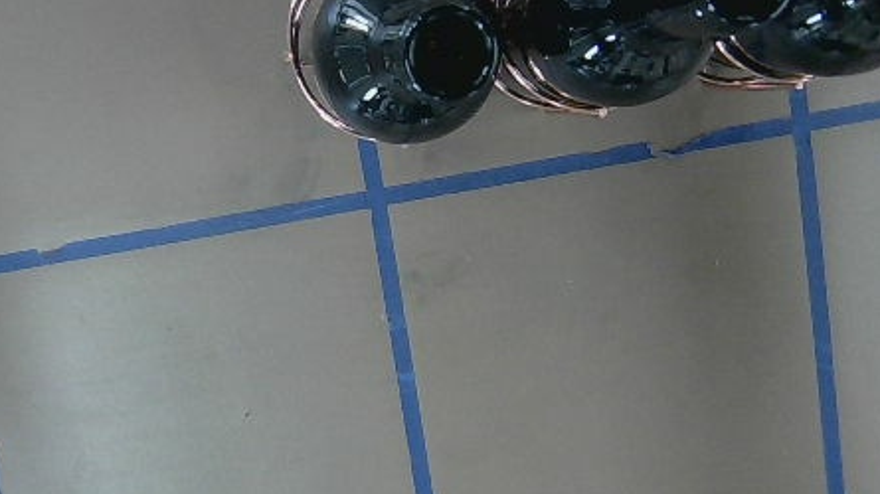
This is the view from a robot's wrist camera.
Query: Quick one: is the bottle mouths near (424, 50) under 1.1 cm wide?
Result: No
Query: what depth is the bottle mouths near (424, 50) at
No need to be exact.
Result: ~25 cm
